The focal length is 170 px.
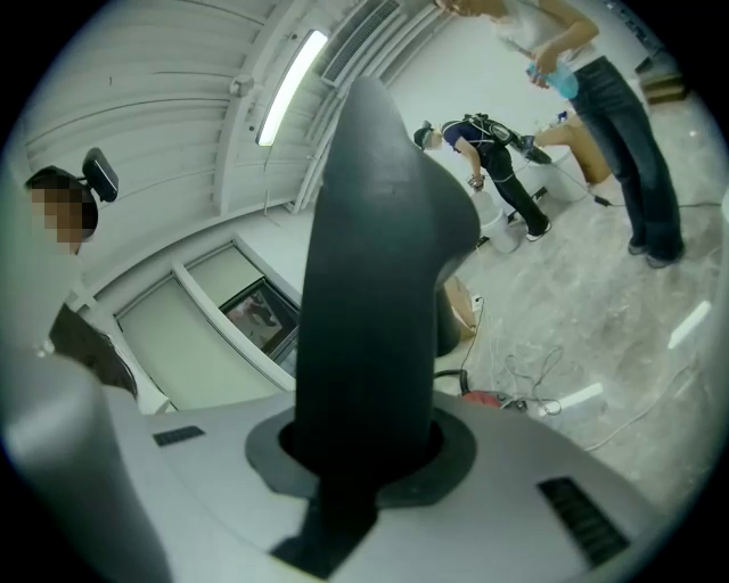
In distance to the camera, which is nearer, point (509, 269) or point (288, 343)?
point (509, 269)

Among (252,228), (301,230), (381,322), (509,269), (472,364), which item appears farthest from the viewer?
(301,230)

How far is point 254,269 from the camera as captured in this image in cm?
193.4

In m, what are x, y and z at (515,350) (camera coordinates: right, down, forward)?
(0.911, 0.341, 0.827)

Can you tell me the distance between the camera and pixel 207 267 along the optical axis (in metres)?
1.571

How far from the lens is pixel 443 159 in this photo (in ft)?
5.638

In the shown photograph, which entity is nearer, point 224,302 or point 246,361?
point 246,361

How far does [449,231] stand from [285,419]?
10.4 cm

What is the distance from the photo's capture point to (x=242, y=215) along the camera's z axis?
6.359ft

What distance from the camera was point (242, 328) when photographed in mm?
1603

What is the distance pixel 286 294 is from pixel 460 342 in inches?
76.29

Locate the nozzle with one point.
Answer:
(538,75)

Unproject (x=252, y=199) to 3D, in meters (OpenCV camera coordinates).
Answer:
(-1.537, -1.280, 1.904)

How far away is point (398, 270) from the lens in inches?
2.30

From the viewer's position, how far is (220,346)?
1292mm

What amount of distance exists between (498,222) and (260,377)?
8.843 feet

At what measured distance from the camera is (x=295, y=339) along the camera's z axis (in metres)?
1.886

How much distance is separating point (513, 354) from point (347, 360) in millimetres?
1224
